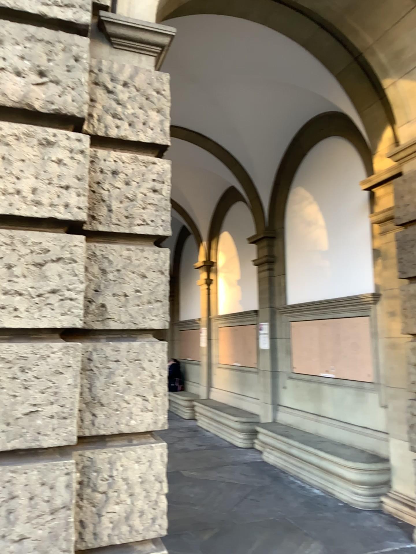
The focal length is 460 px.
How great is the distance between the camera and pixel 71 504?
199 centimetres

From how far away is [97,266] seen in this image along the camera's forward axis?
234 centimetres

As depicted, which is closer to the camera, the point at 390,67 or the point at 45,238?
the point at 45,238

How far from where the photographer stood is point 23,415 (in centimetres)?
196

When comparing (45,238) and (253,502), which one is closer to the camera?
(45,238)

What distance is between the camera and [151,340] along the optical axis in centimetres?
237

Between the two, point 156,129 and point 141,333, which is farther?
point 156,129

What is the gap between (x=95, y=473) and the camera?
217 centimetres

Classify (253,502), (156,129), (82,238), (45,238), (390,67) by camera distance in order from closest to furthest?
(45,238) → (82,238) → (156,129) → (390,67) → (253,502)

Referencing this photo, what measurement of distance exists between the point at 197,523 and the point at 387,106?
4.34 meters

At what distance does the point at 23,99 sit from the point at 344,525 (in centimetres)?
430

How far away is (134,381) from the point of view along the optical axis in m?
2.32

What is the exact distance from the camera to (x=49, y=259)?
2.10 metres

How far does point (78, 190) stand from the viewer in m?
2.21

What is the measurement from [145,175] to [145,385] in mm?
1112

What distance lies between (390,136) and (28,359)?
3943mm

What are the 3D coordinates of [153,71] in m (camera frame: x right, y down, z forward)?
(-0.30, -1.14, 2.62)

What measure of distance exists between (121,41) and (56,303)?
1538 mm

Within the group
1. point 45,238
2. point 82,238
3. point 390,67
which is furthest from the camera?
point 390,67

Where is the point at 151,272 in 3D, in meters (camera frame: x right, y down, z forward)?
(-0.29, 0.01, 2.42)

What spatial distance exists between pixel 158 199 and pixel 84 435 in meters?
1.26

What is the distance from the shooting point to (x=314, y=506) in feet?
15.1

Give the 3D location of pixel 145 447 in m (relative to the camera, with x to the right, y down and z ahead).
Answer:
(-0.31, 0.89, 2.29)
